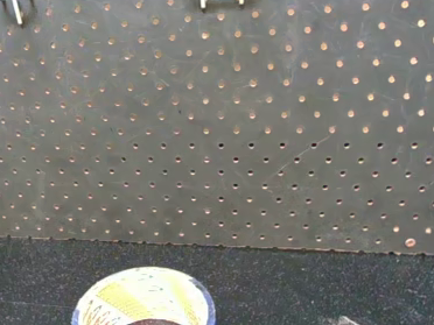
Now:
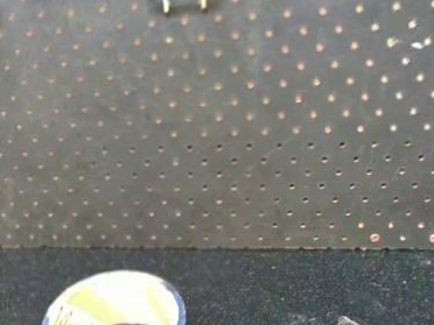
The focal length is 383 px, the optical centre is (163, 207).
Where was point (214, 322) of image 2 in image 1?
[242, 322]
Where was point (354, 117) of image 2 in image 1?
[394, 117]
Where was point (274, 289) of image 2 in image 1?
[304, 291]
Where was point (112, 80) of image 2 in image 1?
[146, 76]
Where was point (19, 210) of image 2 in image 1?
[49, 202]
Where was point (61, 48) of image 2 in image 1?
[96, 43]
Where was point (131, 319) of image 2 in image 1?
[158, 316]
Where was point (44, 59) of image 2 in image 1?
[79, 55]
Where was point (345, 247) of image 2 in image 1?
[379, 251]
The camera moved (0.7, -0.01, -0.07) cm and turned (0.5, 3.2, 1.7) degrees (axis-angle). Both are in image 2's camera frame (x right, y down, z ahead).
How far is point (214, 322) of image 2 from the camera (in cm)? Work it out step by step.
In image 1: (242, 322)
Lens distortion: small
Without the rotation = (242, 322) rotated by (-0.5, -3.2, -1.7) degrees = (223, 322)
Parallax in x = 223 − 214 = 9 px, too small to triangulate
Estimated depth ≈ 29.7 cm
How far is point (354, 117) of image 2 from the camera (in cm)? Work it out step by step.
In image 1: (394, 117)
Lens distortion: small
Without the rotation = (394, 117) rotated by (-0.5, -3.2, -1.7) degrees = (363, 117)
Parallax in x = 363 − 354 = 9 px, too small to triangulate
Estimated depth ≈ 30.7 cm
